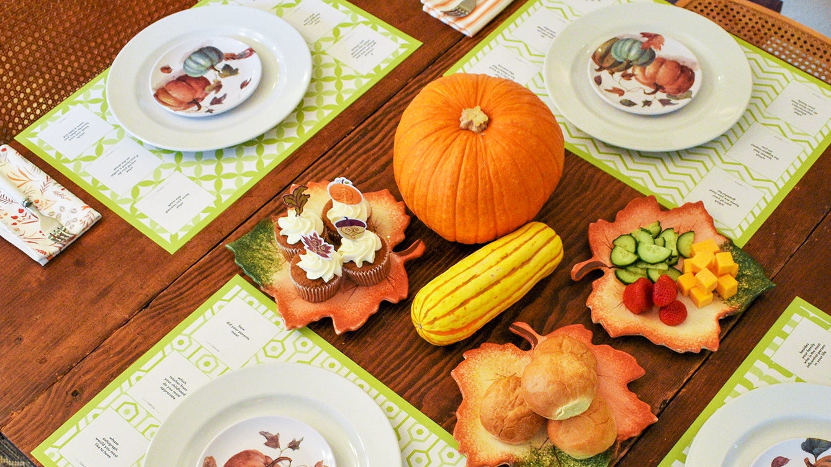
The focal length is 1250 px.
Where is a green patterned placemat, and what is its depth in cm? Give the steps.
Pixel: (699, 170)
Opposite edges: (502, 24), (805, 170)
Apparent span = sqrt((805 - 502)^2 + (170 - 24)^2) = 336 px
Real span ≈ 40.2 cm
Depth = focal length * real span / apparent span = 1250 * 40.2 / 336 = 149.6 cm
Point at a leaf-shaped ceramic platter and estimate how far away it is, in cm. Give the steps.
Pixel: (350, 293)
Opposite edges: (246, 275), (422, 253)
Apparent span = sqrt((422 - 246)^2 + (275 - 253)^2) = 177 px
Real span ≈ 19.4 cm
Depth = focal length * real span / apparent span = 1250 * 19.4 / 177 = 137.0 cm
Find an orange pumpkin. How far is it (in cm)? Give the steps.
Pixel: (477, 157)
Opposite edges: (401, 195), (555, 117)
Apparent span = sqrt((555 - 401)^2 + (195 - 117)^2) = 173 px
Real span ≈ 18.3 cm
Depth = focal length * real span / apparent span = 1250 * 18.3 / 173 = 132.2 cm
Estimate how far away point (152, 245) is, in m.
1.405
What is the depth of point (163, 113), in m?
1.486
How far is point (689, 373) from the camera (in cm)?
131.8
